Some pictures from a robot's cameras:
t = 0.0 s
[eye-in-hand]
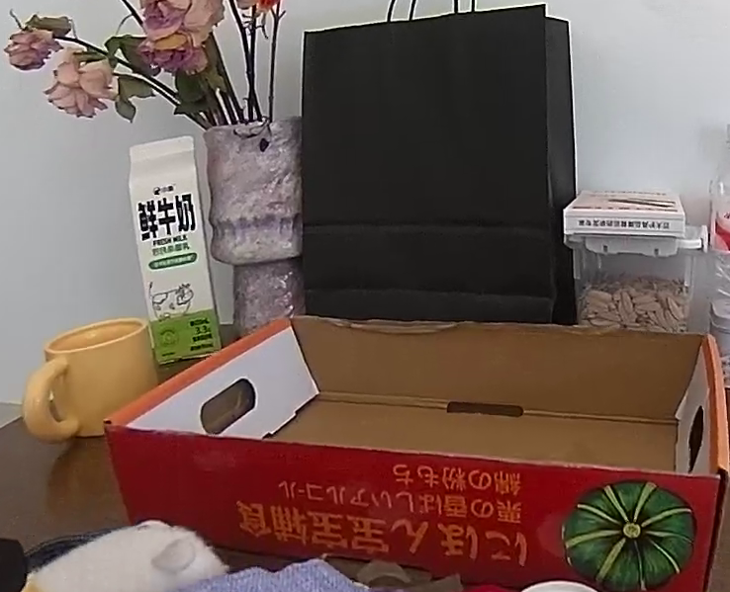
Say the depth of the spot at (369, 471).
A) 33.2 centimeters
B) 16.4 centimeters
A

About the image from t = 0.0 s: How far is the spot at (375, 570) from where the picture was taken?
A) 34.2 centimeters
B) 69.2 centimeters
A

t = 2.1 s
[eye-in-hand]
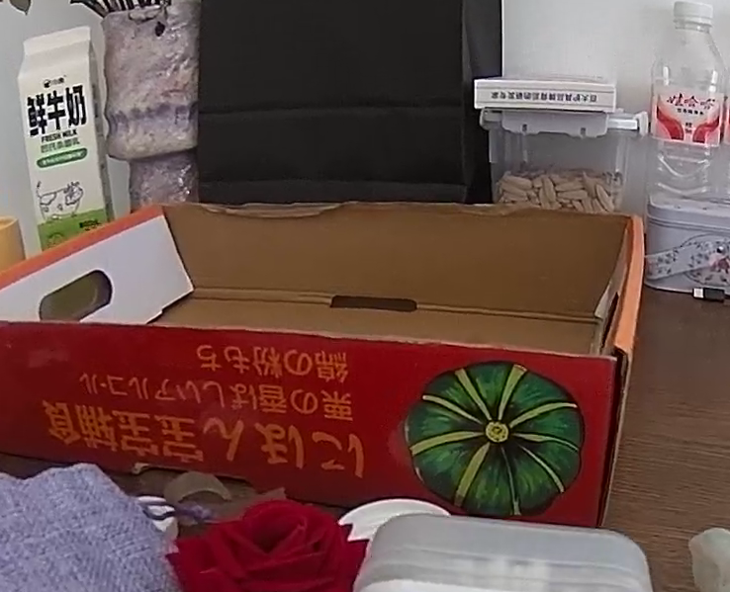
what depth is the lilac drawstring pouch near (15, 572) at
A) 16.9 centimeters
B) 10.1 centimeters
A

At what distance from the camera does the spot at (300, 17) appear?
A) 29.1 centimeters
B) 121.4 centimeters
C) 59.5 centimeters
C

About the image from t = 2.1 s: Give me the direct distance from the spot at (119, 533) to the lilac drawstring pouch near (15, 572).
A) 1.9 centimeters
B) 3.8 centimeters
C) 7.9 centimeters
B

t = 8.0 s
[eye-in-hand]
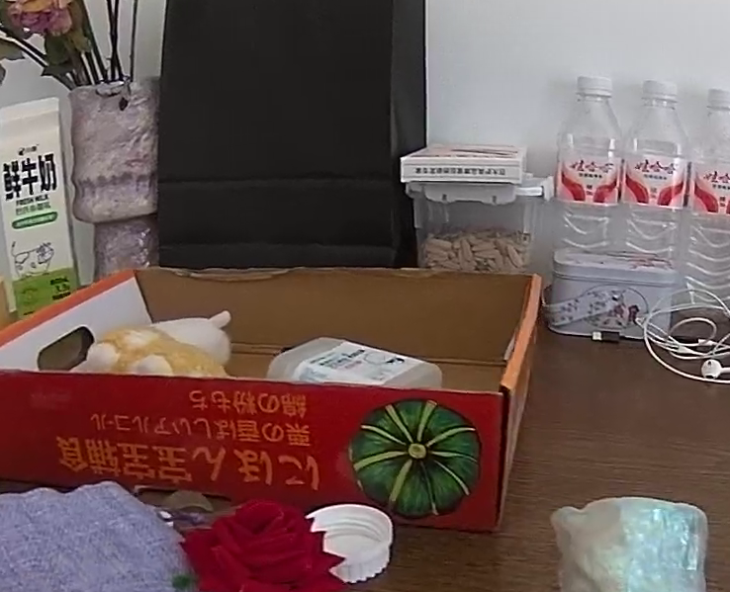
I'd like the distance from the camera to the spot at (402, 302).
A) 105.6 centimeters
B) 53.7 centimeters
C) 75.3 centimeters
B

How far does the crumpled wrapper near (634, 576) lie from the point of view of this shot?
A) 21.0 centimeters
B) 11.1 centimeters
A

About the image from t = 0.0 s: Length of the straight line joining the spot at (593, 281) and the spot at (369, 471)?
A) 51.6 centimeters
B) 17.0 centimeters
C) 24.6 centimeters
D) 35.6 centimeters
D

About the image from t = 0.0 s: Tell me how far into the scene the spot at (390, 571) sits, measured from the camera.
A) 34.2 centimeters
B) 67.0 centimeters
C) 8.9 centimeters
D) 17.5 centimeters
A

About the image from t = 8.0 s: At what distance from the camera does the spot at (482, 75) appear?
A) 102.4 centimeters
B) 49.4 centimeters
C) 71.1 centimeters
C

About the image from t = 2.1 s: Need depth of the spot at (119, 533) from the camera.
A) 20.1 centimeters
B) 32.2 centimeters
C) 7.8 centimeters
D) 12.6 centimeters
A

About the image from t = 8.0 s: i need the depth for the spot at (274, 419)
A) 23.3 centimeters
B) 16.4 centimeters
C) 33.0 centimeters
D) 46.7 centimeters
C

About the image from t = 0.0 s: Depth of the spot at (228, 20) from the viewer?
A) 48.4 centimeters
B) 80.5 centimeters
B

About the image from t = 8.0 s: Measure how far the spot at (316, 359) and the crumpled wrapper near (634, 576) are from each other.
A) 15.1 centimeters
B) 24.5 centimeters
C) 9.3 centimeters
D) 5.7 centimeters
B

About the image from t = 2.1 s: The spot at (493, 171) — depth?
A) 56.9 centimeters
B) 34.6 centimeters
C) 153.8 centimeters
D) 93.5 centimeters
A

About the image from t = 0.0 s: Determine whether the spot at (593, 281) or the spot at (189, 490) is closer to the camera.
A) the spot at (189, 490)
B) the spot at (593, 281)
A

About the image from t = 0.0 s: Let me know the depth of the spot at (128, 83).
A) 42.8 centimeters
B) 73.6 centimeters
B

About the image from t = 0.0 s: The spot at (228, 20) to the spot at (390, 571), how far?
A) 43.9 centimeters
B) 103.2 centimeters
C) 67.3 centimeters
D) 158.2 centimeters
C

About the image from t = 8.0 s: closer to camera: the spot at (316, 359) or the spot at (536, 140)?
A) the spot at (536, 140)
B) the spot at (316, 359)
B

